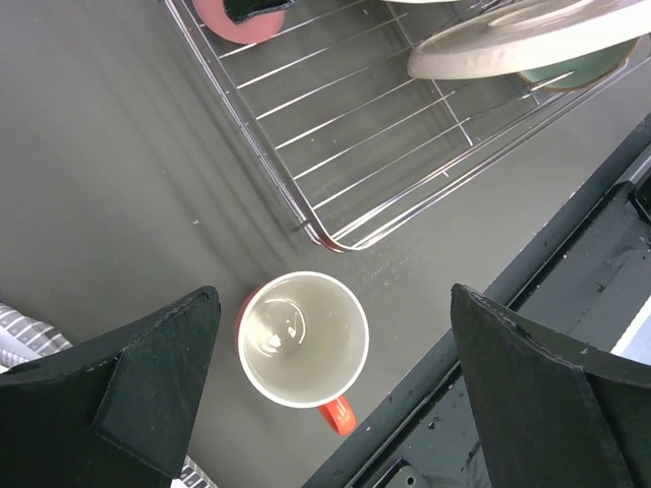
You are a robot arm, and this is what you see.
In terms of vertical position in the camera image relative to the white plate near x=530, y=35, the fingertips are further down.
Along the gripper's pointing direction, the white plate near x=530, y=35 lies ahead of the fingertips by 18 centimetres.
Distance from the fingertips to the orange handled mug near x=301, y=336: 20 centimetres.
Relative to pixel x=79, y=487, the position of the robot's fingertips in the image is higher.
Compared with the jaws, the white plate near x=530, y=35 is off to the right.
